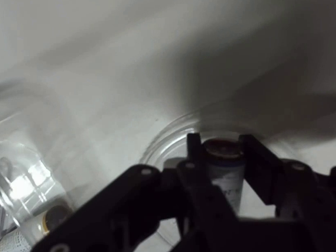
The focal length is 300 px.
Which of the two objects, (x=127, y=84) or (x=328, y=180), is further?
(x=127, y=84)

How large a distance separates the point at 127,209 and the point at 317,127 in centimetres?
13.3

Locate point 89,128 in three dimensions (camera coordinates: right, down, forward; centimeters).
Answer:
(-5.4, 0.1, 20.5)

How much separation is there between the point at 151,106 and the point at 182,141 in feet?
0.102

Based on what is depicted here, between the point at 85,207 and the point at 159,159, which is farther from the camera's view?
the point at 159,159

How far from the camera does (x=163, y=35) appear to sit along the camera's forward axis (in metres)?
0.176

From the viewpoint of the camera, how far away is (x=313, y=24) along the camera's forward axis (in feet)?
0.526

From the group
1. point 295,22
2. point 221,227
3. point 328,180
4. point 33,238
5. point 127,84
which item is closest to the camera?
point 221,227

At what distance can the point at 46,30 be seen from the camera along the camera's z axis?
18.7 centimetres

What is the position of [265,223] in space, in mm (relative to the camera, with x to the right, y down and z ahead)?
(31, 31, 96)

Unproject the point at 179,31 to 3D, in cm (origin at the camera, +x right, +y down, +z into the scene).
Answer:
(0.7, -5.6, 17.4)

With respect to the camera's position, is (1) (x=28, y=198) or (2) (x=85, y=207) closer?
(2) (x=85, y=207)

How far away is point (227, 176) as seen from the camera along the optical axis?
148 millimetres

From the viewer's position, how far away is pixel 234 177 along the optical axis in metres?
0.149

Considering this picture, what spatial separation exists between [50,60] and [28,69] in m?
0.019

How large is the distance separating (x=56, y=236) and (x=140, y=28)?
0.128 meters

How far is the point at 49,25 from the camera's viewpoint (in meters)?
0.186

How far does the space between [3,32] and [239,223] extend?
7.38 inches

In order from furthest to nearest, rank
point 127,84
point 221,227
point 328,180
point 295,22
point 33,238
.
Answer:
1. point 33,238
2. point 127,84
3. point 295,22
4. point 328,180
5. point 221,227

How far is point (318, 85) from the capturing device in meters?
0.171

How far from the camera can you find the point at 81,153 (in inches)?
8.39

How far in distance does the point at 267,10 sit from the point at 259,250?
0.132 metres

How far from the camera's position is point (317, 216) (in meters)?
0.090
